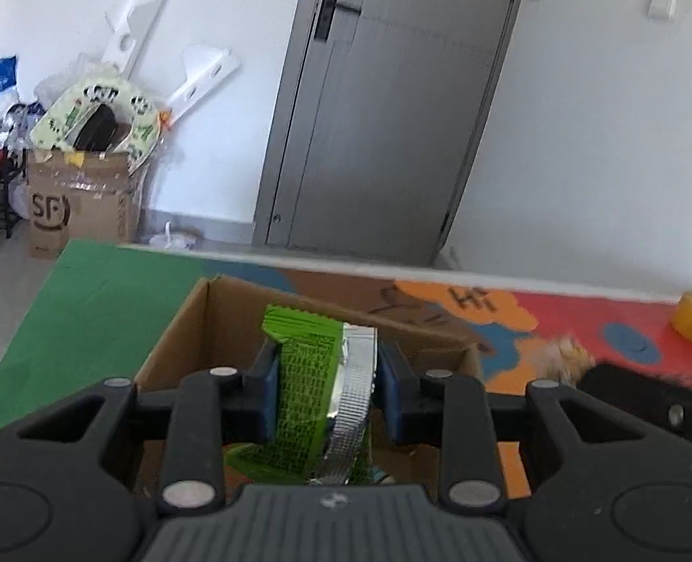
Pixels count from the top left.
1. What's the depth of the surface at (54, 142) in this frame, in m? Tell me briefly.
Close to 1.31 m.
2. The surface at (396, 298) — depth, in m? Answer in a sentence.
The camera is 0.50 m from the surface at (396, 298).
3. Say the depth of the surface at (119, 343). Report lengths in m. Answer in a sentence.
I'd estimate 0.33 m.
4. Distance of the surface at (54, 142) relative to the surface at (349, 433), in m? Tell me briefly.
Around 1.58 m.
5. Compared with the surface at (349, 433), is the surface at (559, 27) closer to the camera?
no
6. Compute the depth of the surface at (534, 267) in camera coordinates. Report lengths in m. Answer in a sentence.
It's about 1.59 m away.
7. I want to know how far the surface at (69, 25) is from the camera. Report lengths in m. Answer in a sentence.
I'd say 1.40 m.
